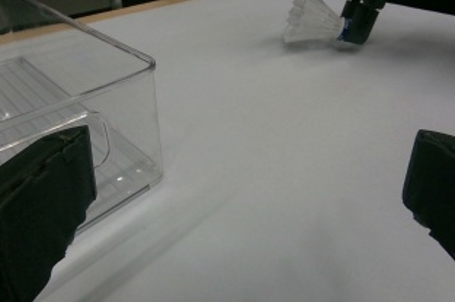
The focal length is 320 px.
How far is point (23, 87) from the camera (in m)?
0.287
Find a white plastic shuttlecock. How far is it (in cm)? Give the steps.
Position in the image: (314, 22)
Edges: (290, 14), (337, 14)
Size in the image = 337 - 290 = 47 px
True size: about 5.3 cm
Depth = focal length * true size / size in the image = 320 * 5.3 / 47 = 36.1 cm
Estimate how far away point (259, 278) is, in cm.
15.0
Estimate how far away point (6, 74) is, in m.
0.306
